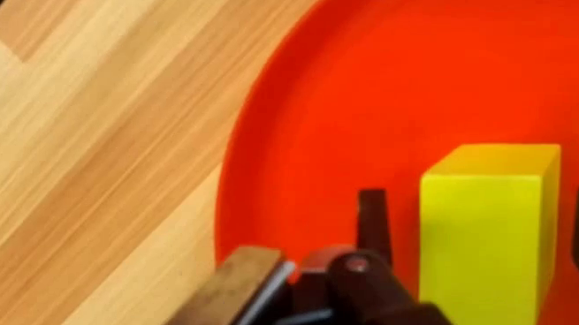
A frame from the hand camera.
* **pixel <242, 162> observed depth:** 18.5 cm
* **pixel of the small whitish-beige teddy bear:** can't see any small whitish-beige teddy bear
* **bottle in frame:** no
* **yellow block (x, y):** <481, 253>
